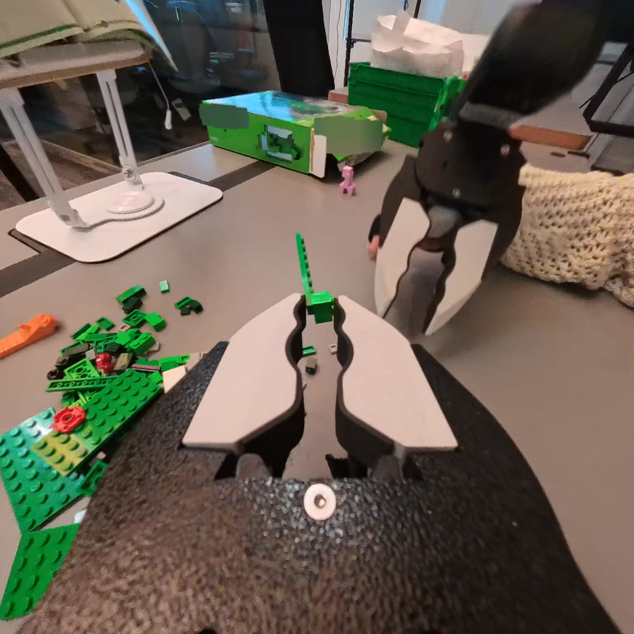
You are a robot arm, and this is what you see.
Tell me the distance from the viewpoint to pixel (558, 43). (Unit: mm) Answer in JSON.
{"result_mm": 111}
Tell me the distance from the viewpoint to pixel (129, 387). (Unit: mm) Answer in JSON.
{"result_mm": 186}
Tell me the distance from the viewpoint to pixel (64, 204). (Unit: mm) Answer in JSON.
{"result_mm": 306}
Tell me the distance from the viewpoint to pixel (93, 510). (Unit: mm) Answer in JSON.
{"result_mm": 52}
Tell me the distance from the viewpoint to pixel (365, 1). (Unit: mm) Answer in JSON.
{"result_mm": 3161}
Tell me the distance from the viewpoint to pixel (534, 286). (Unit: mm) Answer in JSON.
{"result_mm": 313}
